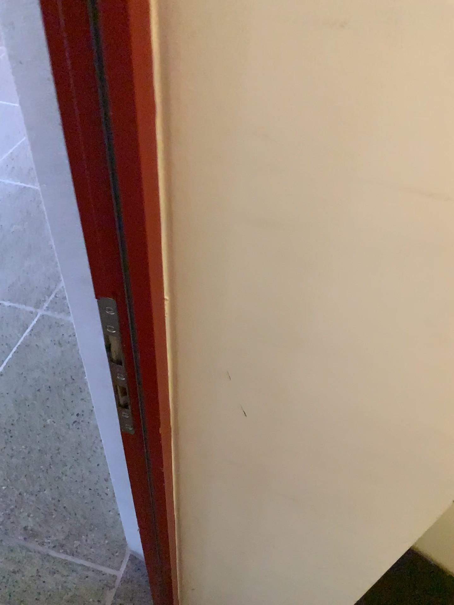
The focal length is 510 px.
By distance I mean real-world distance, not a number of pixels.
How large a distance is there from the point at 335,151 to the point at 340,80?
0.04m

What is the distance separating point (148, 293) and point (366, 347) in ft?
0.58

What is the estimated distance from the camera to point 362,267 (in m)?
0.34

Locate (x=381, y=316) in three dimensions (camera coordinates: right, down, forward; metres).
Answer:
(0.11, 0.02, 0.37)

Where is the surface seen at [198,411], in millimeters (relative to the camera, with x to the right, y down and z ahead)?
(-29, 123, 542)

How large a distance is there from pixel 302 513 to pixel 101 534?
859 millimetres

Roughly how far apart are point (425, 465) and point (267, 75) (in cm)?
40

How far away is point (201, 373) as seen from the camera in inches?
19.3

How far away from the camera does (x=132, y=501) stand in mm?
733

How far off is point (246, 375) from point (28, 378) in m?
1.35

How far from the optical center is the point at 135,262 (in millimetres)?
362

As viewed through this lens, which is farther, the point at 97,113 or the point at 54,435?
the point at 54,435

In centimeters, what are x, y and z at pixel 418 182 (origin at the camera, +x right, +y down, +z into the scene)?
(11, -7, 29)

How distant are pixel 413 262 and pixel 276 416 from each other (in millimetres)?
237

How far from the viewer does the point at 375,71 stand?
255mm

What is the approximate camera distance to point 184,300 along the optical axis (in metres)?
0.42

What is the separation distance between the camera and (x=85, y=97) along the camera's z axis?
0.98ft

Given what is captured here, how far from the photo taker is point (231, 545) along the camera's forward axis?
0.81 metres

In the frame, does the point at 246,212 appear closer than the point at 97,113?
No

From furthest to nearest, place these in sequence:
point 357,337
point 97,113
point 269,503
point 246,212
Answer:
point 269,503 > point 357,337 > point 246,212 > point 97,113

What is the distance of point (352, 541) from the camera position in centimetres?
67

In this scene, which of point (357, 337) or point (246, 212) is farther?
point (357, 337)

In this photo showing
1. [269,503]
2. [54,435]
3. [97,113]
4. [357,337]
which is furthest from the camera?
[54,435]
